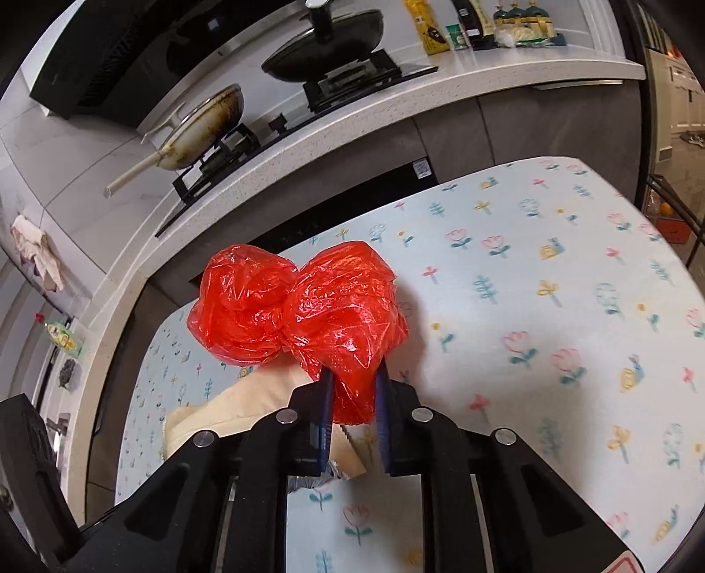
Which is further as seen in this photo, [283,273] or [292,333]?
[283,273]

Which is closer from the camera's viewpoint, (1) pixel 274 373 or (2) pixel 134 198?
(1) pixel 274 373

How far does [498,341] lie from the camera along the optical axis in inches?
5.28

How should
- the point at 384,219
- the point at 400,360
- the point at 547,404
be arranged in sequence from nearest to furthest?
1. the point at 547,404
2. the point at 400,360
3. the point at 384,219

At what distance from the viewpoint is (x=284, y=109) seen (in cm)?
75.6

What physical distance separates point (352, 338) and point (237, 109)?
73.4cm

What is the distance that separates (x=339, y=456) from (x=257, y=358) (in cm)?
7.0

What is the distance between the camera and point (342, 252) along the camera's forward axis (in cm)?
13.4

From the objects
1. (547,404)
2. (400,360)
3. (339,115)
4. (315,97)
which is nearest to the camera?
(547,404)

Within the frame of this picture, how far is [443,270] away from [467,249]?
0.080 ft

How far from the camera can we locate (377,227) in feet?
0.811

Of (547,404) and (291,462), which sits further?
(547,404)

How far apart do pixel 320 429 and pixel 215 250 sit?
544mm

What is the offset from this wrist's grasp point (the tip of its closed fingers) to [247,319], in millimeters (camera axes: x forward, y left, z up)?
(8, 58, 24)

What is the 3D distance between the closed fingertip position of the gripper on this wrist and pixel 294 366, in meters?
0.055

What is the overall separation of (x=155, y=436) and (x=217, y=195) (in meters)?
0.393

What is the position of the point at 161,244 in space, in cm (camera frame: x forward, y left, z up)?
(47.6, 41.8, 11.1)

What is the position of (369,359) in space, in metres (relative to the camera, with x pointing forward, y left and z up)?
(0.104, -0.006, -0.024)

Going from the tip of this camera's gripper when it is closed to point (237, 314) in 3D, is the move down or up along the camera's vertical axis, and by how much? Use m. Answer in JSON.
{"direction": "up", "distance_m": 0.027}

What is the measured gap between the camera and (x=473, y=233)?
18.8 centimetres

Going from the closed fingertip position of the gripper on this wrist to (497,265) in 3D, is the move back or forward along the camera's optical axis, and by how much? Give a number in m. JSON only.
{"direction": "forward", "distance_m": 0.033}

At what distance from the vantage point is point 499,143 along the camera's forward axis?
1.243 ft

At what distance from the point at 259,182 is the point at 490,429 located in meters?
0.451

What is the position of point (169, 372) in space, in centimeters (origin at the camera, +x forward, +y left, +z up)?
(29.6, 24.8, -10.2)

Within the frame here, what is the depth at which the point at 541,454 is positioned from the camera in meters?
0.088

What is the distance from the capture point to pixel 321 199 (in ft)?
1.510

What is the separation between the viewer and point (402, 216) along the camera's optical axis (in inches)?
9.44
